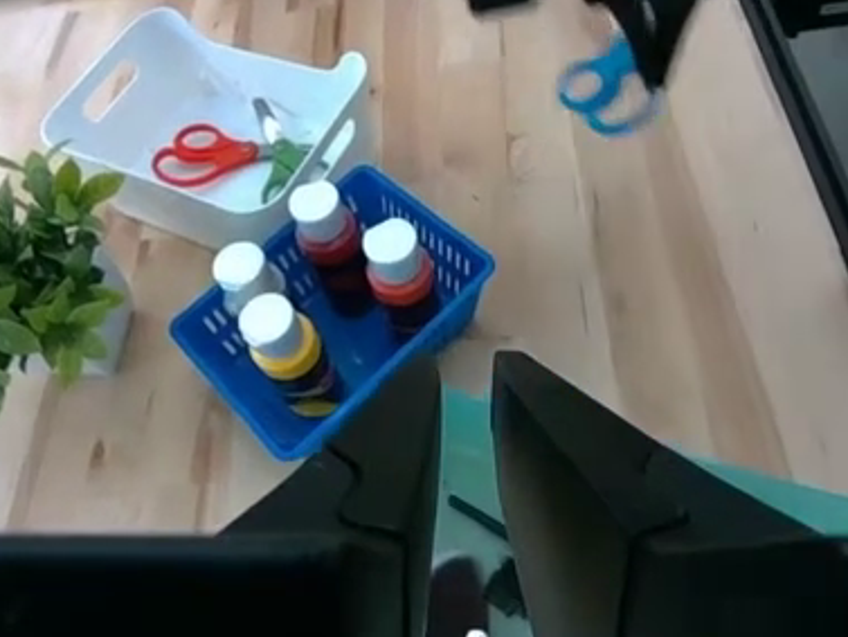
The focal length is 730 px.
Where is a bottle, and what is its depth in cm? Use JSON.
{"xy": [275, 327], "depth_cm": 34.2}
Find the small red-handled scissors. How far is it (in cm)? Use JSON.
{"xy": [210, 154], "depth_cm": 52.3}
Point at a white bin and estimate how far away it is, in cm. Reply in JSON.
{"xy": [196, 84], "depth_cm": 56.3}
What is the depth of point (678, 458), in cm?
7.2
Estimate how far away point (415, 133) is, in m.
0.530
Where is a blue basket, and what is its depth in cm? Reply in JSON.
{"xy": [361, 354], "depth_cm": 43.7}
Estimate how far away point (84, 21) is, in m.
0.674
